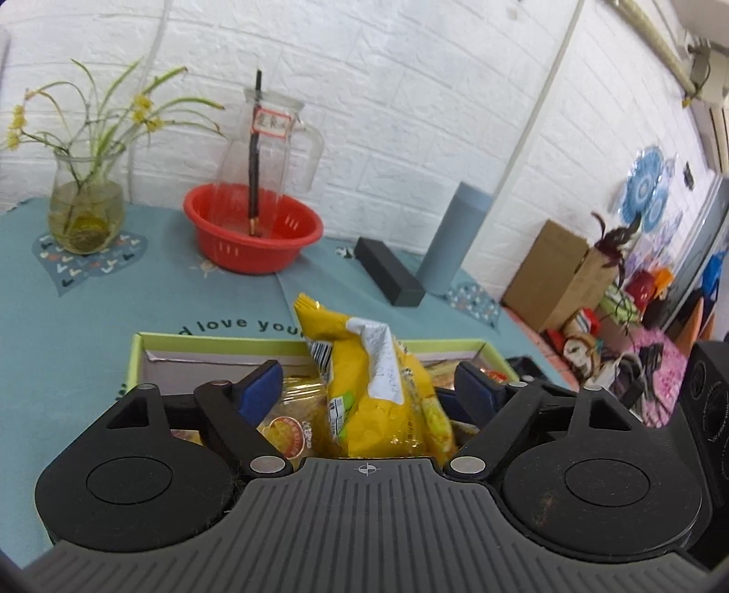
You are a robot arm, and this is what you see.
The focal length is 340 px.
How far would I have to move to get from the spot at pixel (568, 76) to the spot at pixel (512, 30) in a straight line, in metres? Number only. 0.193
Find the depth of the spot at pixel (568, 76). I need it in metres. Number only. 0.544
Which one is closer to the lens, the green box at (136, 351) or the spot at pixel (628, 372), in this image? green box at (136, 351)
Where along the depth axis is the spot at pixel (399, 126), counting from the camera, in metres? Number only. 0.515
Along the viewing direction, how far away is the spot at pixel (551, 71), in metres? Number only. 0.527
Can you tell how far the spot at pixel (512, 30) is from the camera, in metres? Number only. 0.453
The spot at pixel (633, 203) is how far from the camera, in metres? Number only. 0.904
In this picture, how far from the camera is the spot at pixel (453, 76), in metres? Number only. 0.486
